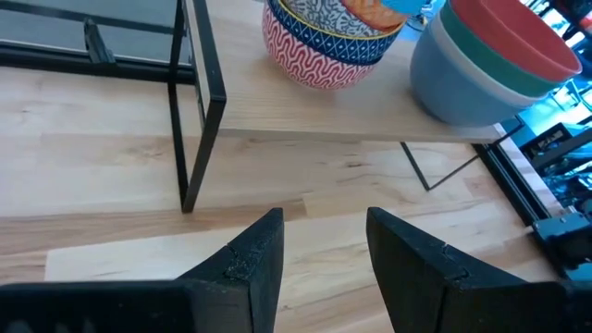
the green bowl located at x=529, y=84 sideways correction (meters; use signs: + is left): -0.216
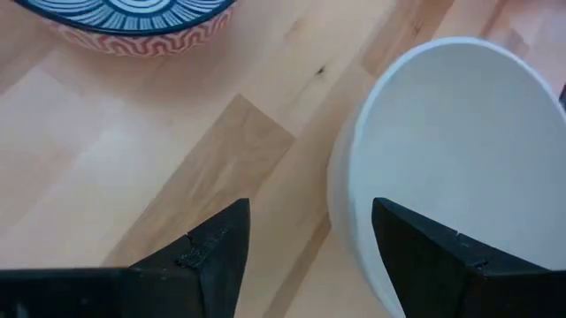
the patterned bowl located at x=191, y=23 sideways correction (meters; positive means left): +0.053
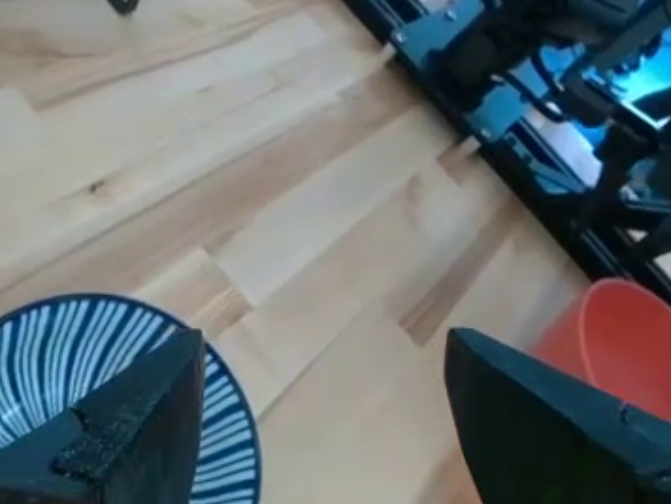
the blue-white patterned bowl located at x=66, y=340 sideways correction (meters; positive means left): +0.090
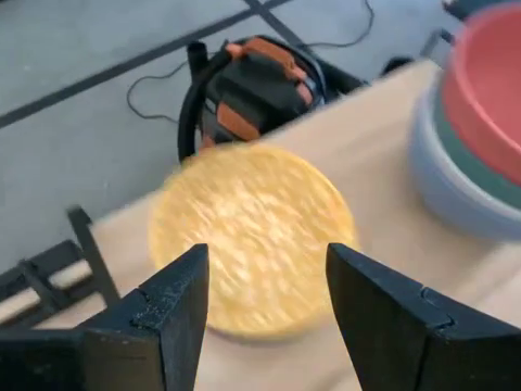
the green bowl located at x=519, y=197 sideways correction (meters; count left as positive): -0.164
